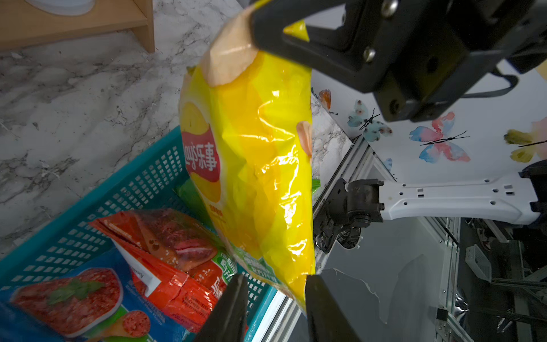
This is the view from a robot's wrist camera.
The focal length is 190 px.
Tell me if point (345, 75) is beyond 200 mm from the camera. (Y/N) N
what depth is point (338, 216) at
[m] The camera is 0.477 m from point (338, 216).
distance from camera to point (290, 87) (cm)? Maybe 10.2 cm.
